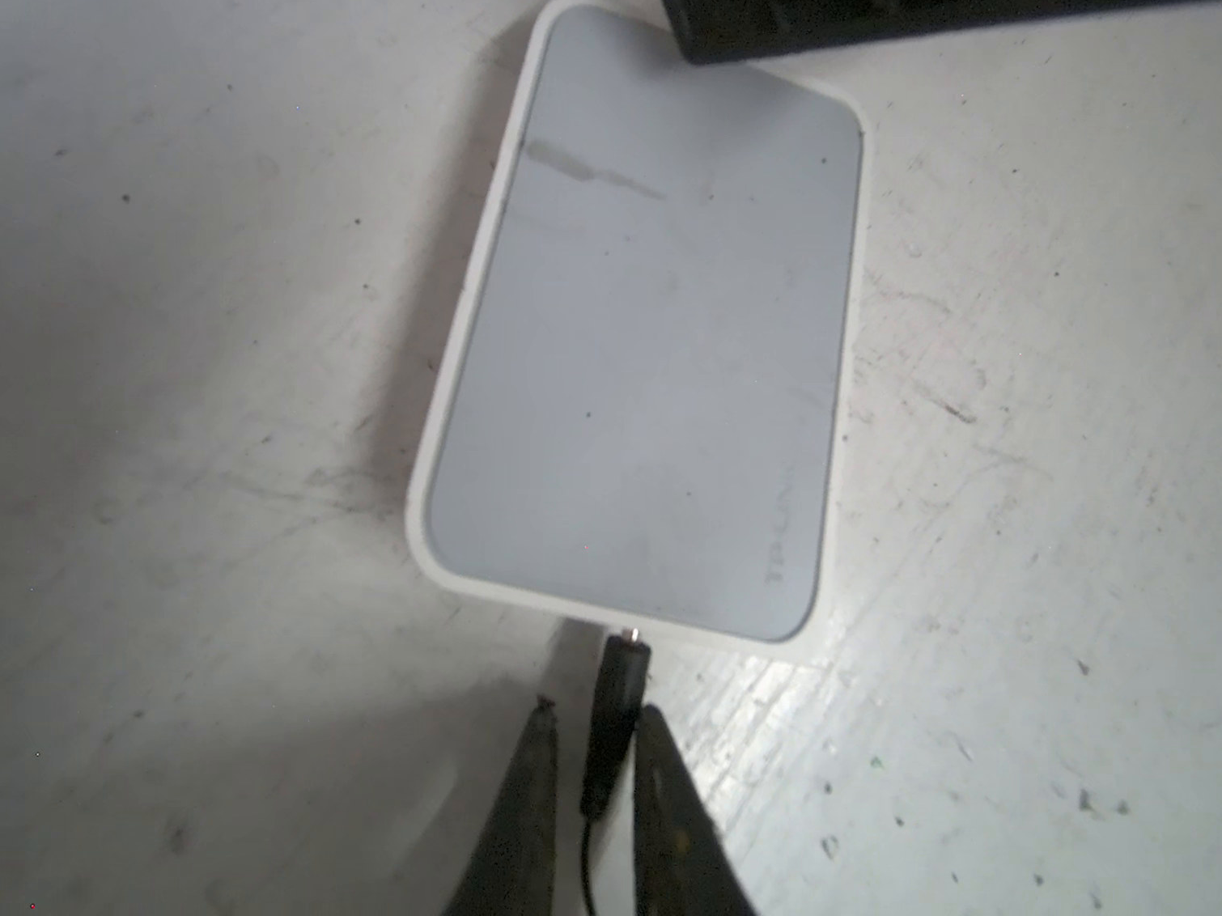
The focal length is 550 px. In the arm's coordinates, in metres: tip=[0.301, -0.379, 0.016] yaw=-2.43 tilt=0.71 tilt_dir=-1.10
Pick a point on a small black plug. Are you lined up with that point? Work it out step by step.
Small black plug: pixel (617, 701)
Spot straight below the gripper: (586, 734)
Offset right in the picture ≈ 0.005 m
Offset up in the picture ≈ 0.005 m
Picture right, in the arm's axes = (cos(yaw), sin(yaw)) = (cos(-2.43), sin(-2.43)) = (-0.757, -0.653)
Picture up, in the arm's axes = (-sin(yaw), cos(yaw)) = (0.653, -0.757)
Move = offset right × picture right + offset up × picture up = 0.005 × (-0.757, -0.653) + 0.005 × (0.653, -0.757) = (-0.001, -0.007) m
Target = tip + move = (0.301, -0.379) + (-0.001, -0.007) = (0.300, -0.386) m
Length of the move = √((-0.001)² + (-0.007)²) = 0.007 m
Lined up (within 0.02 m)? 0.007 < 0.02, so yes
